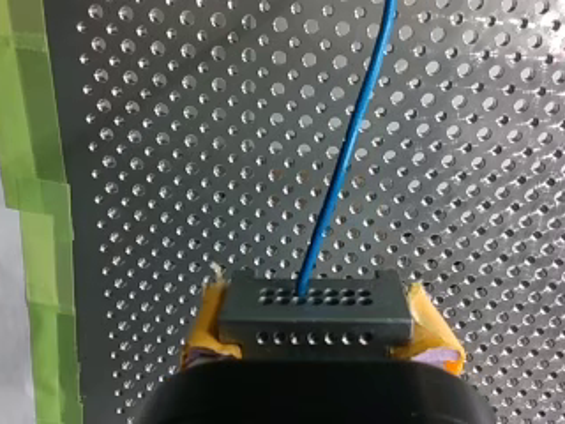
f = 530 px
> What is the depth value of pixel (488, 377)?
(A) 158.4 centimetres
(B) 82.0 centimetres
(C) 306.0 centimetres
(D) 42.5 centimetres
(D) 42.5 centimetres
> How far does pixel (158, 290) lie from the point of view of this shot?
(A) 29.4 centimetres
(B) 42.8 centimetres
(B) 42.8 centimetres
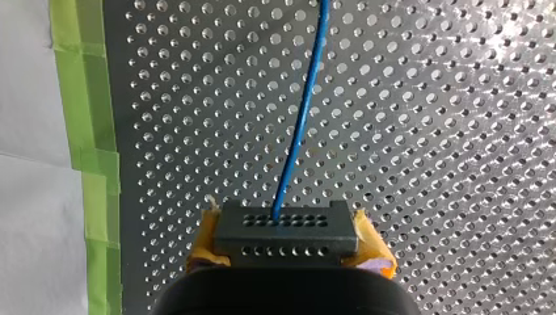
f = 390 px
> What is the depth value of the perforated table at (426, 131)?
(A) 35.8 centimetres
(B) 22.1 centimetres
(A) 35.8 centimetres
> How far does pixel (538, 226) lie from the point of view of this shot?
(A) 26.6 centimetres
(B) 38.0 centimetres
(B) 38.0 centimetres
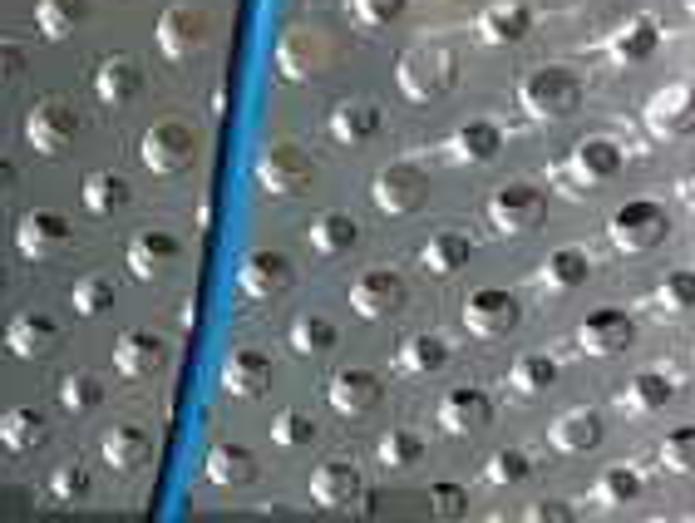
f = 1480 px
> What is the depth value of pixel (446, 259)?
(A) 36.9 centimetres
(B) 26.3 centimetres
(B) 26.3 centimetres
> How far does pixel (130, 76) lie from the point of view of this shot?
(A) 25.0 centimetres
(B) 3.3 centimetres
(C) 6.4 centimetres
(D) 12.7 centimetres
(A) 25.0 centimetres
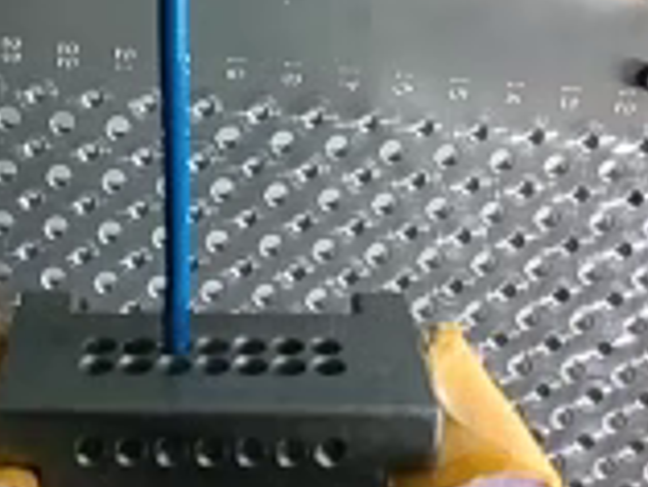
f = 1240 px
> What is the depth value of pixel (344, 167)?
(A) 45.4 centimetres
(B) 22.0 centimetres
(A) 45.4 centimetres
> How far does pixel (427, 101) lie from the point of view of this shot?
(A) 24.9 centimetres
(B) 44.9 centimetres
(B) 44.9 centimetres
